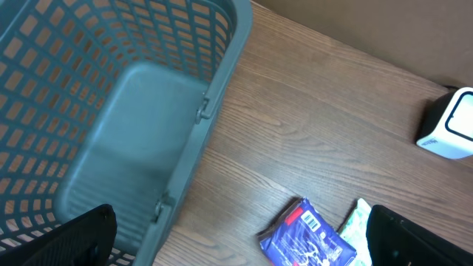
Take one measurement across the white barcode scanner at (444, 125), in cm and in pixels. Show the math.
Physical span ≈ 12.9 cm
Endpoints: (444, 95), (444, 157)
Span in pixels = 157 − 95 = 62 px
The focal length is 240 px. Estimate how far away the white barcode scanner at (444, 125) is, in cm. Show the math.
Distance from the camera = focal length × physical span / span in pixels = 240 × 12.9 / 62 = 49.9 cm
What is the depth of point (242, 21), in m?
0.236
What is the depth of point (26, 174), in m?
0.385
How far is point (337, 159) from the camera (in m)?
0.514
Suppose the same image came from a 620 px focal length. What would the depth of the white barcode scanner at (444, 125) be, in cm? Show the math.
Distance from the camera = focal length × physical span / span in pixels = 620 × 12.9 / 62 = 129.0 cm
